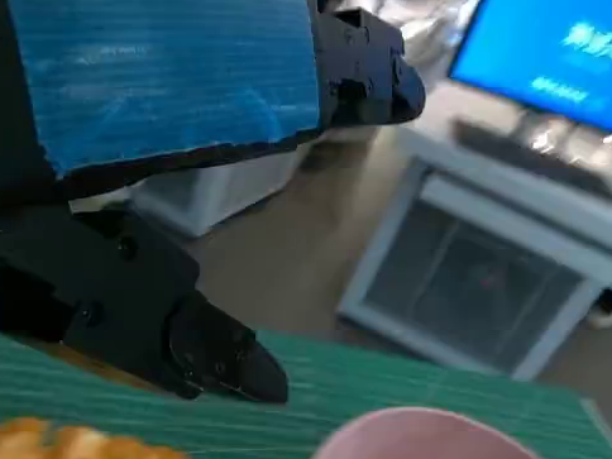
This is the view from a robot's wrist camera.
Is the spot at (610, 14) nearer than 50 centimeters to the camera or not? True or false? false
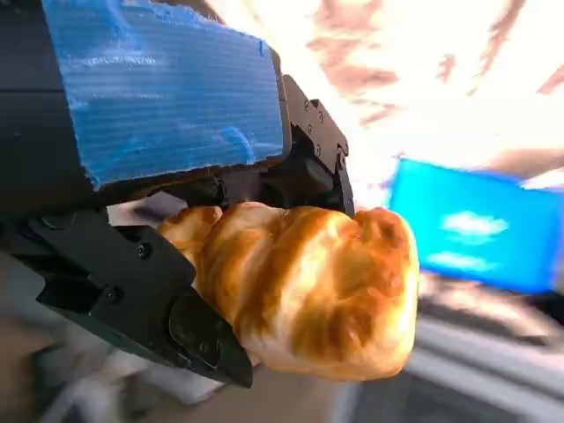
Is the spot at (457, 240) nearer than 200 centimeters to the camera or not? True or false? true
